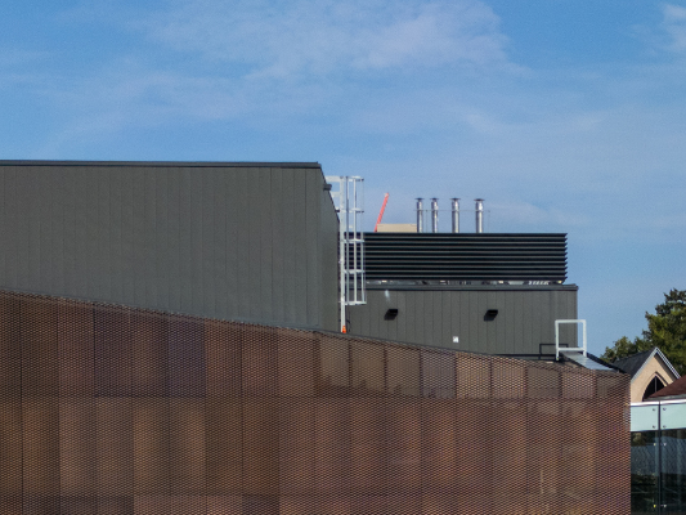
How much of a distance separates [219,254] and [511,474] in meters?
8.89

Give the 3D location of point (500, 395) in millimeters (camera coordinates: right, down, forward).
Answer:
(2351, 2079, 21210)

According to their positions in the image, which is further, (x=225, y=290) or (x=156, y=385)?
(x=225, y=290)

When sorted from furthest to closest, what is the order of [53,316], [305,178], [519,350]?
[519,350] > [305,178] > [53,316]

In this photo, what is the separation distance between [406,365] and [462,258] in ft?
79.4

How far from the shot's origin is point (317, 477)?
20067 mm

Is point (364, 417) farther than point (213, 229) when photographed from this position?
No

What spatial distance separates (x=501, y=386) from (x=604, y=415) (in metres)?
1.79

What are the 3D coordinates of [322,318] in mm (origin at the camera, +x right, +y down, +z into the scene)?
(-391, 1240, 29137)

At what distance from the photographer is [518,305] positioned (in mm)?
37658

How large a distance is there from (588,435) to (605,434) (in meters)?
0.27

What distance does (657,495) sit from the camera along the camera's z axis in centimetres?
2795

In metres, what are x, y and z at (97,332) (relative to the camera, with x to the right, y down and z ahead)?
(-3.24, 1.01, 19.65)

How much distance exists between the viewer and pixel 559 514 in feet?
70.0

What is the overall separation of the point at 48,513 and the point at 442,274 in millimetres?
26095

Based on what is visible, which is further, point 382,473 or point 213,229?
point 213,229

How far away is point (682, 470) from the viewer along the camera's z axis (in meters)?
28.1

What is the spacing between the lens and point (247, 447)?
19919 millimetres

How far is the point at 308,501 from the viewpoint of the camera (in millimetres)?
20069

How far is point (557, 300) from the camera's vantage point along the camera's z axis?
37.7 metres

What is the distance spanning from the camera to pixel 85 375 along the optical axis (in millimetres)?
19704

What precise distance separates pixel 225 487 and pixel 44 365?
2916 millimetres

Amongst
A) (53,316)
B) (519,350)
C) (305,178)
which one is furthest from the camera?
(519,350)
